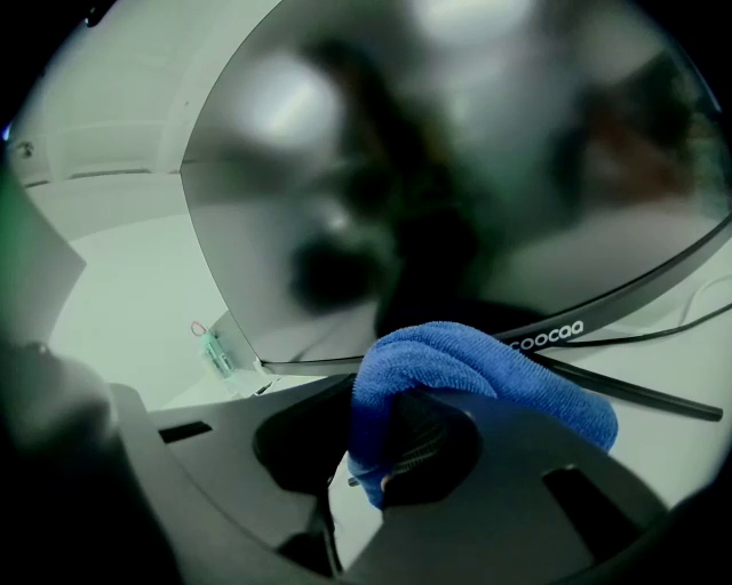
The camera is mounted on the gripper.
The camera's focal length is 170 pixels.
**For the point at 212,271 and the point at 220,323, whose distance to the camera is larger?**
Seen from the camera, of the point at 212,271 and the point at 220,323 the further one is the point at 220,323.

**How far is the point at 264,313 from where the picture was taken?**
The z-distance from the camera to the point at 264,313 is 6.4 inches.

**How far apart, point to point, are the point at 220,323 and the point at 222,335?**
The real-world distance between the point at 220,323 and the point at 222,335 is approximately 3.2 inches.

